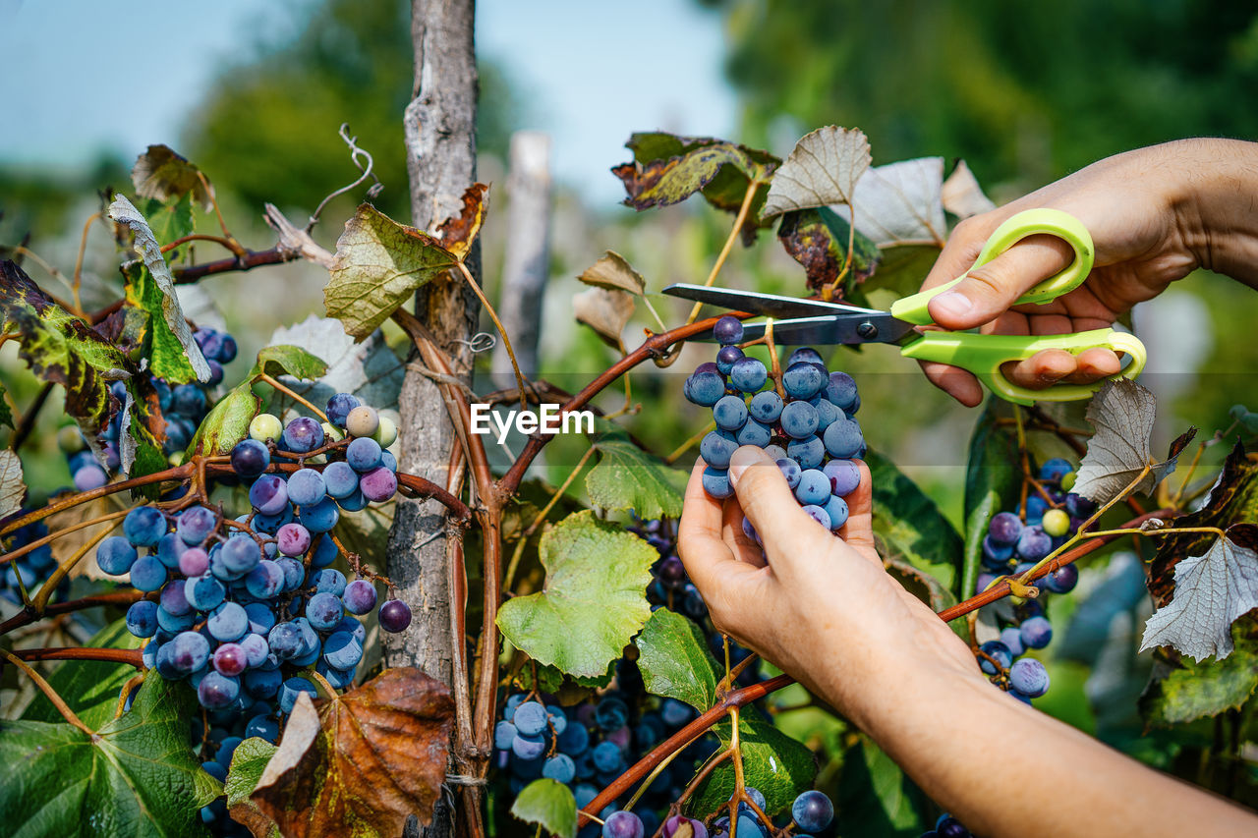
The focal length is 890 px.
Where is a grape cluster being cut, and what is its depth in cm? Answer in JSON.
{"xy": [781, 424], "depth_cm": 34.0}
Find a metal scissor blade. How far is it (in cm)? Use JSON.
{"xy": [760, 303], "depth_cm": 38.0}
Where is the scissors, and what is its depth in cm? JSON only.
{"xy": [943, 341], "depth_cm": 38.2}
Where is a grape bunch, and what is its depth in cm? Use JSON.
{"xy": [1020, 556], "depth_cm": 41.0}
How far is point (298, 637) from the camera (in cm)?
31.1
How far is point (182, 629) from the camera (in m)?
0.308
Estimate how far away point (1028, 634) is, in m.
0.410
